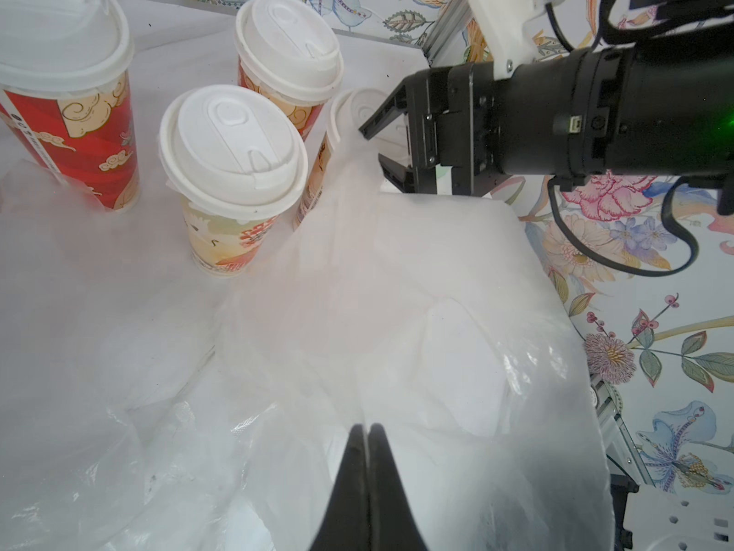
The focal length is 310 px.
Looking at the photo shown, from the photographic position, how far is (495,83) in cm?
17.1

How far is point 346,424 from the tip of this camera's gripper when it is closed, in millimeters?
109

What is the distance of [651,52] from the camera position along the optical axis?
124 mm

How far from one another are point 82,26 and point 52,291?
7.98 inches

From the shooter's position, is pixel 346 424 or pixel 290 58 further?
pixel 290 58

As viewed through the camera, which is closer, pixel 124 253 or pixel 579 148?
pixel 579 148

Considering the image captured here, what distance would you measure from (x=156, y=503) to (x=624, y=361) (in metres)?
0.70

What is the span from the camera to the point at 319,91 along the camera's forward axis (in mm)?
246

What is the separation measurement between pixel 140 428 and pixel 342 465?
274 millimetres

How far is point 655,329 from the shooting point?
0.51 m

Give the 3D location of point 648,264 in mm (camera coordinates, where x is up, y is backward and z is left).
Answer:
(17, -494, -455)

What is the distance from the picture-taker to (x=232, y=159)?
0.18 metres

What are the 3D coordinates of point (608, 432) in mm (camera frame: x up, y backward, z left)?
(-262, -555, -433)

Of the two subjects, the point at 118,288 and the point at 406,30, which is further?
the point at 406,30

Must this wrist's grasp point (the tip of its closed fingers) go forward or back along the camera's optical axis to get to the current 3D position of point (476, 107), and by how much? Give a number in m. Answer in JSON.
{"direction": "forward", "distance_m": 0.064}

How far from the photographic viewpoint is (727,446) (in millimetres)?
471

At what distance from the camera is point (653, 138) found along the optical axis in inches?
4.96

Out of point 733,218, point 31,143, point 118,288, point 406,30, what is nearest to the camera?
point 31,143

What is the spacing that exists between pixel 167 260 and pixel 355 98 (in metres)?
0.24

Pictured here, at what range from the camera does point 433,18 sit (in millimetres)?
639

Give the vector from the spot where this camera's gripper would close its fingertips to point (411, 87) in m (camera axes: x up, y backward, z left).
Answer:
(0.144, -0.069, -0.023)

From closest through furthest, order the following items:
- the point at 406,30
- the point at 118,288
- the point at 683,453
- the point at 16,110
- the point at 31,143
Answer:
the point at 16,110, the point at 31,143, the point at 118,288, the point at 683,453, the point at 406,30

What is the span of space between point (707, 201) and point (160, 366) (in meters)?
0.70

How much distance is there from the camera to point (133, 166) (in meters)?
0.27

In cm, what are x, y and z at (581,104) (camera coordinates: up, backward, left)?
(7.4, -14.0, -9.9)

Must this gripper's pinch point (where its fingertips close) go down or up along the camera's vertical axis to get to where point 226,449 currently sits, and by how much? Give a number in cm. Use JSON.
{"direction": "down", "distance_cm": 10.1}

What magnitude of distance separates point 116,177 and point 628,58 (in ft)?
1.14
